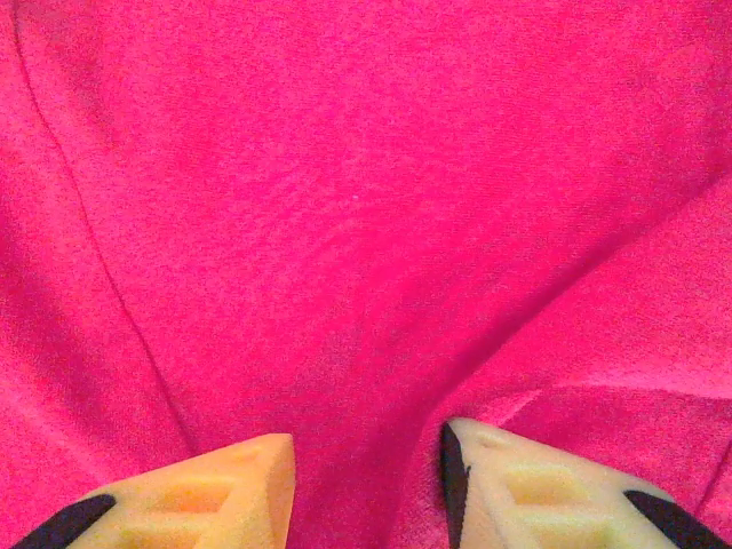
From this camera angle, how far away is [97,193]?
0.11 metres

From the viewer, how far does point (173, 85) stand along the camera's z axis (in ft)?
0.34

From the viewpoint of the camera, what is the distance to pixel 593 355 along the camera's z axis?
9.3cm

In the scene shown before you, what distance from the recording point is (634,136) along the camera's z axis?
4.09 inches

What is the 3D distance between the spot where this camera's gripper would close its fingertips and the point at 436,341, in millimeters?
27

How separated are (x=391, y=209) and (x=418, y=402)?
0.04 m

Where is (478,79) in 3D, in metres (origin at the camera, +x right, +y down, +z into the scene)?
(0.028, -0.046, 0.106)

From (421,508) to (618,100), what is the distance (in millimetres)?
103

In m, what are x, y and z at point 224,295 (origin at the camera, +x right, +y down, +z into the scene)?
(-0.032, 0.005, 0.105)

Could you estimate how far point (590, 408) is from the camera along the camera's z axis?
9.5 centimetres

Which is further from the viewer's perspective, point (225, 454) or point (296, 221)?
point (296, 221)

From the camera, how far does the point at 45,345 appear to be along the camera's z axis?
0.11 metres

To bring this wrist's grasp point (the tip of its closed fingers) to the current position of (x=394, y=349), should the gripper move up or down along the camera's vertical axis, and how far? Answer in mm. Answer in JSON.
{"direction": "up", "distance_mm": 18}

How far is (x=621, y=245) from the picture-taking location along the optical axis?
0.338ft

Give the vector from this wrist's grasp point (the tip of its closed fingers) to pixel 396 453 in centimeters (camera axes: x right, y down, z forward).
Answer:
(0.7, 0.7, 1.1)

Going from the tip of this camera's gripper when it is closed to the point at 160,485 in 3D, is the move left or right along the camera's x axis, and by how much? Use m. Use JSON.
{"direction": "left", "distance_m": 0.032}

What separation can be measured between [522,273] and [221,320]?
70mm

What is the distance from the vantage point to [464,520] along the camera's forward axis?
73mm

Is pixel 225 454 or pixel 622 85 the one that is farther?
pixel 622 85

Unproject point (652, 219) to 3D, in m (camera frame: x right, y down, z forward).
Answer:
(0.068, -0.013, 0.104)

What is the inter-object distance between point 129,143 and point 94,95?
15 mm

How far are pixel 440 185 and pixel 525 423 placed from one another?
56 millimetres

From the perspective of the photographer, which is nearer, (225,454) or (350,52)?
(225,454)

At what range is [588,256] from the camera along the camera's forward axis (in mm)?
102

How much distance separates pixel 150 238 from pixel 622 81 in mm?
117
